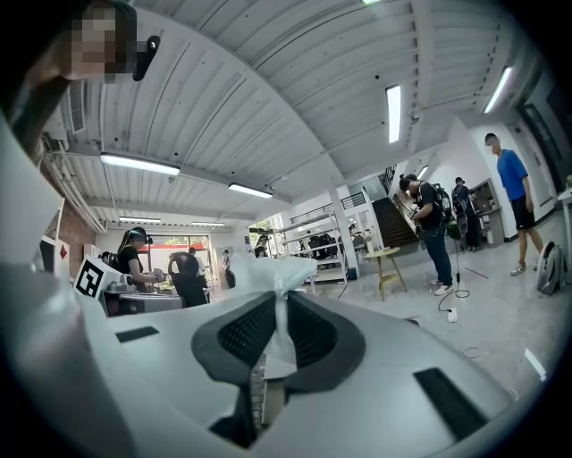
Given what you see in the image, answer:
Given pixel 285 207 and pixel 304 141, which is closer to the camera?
pixel 304 141

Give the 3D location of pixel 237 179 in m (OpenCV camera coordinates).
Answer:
(-1.079, -1.081, 2.920)

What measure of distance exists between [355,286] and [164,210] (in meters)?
5.239

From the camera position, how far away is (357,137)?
2.079 m

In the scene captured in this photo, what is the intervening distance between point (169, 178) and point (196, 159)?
0.814m

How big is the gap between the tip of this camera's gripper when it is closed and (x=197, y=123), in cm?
228.6

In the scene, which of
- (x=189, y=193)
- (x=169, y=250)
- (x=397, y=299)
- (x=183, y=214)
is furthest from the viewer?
(x=169, y=250)

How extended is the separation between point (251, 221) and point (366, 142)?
4.168 metres

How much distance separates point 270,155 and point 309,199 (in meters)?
2.190

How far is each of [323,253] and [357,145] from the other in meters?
3.085

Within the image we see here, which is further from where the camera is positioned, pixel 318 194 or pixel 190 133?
pixel 318 194

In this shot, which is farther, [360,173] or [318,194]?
[318,194]

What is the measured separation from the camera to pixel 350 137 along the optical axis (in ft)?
7.106

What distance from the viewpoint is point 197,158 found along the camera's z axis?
2013 millimetres

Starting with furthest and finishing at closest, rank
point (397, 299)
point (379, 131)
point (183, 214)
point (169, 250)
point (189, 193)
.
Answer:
point (169, 250) > point (183, 214) > point (189, 193) > point (379, 131) > point (397, 299)

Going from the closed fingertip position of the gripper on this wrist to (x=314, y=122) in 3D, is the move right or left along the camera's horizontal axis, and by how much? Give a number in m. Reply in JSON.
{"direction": "right", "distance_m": 0.486}

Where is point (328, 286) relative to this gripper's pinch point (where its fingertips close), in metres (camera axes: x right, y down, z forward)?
(1.101, 1.440, 2.966)

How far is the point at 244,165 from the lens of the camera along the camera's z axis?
2.545 metres

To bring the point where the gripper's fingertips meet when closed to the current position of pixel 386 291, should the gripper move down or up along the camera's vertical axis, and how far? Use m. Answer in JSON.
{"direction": "down", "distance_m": 1.072}

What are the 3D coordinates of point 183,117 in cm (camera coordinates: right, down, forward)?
(-131.6, -142.5, 122.4)

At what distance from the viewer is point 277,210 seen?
184.93 inches

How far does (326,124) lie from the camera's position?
1865 mm

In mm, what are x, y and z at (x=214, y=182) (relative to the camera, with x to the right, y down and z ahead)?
(-1413, -904, 2506)

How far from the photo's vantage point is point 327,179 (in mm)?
3701

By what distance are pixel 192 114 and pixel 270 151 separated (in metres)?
1.423

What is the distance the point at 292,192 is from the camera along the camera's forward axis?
4171 mm

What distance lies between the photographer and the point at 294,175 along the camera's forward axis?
3.253 m
